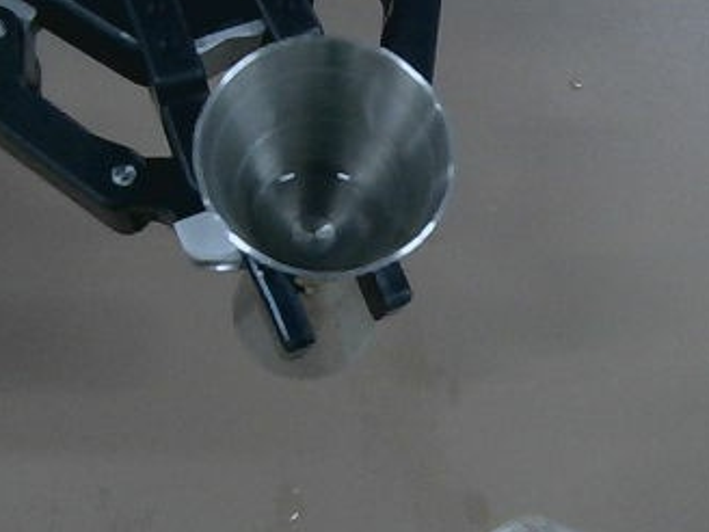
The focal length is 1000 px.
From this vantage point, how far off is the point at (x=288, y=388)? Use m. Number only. 0.432
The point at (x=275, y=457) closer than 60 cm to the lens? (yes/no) yes
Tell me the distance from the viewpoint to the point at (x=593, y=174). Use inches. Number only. 19.5
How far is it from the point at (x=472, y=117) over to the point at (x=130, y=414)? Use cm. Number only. 22.1
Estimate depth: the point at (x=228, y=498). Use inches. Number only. 16.1
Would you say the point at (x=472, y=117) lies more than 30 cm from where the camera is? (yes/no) yes
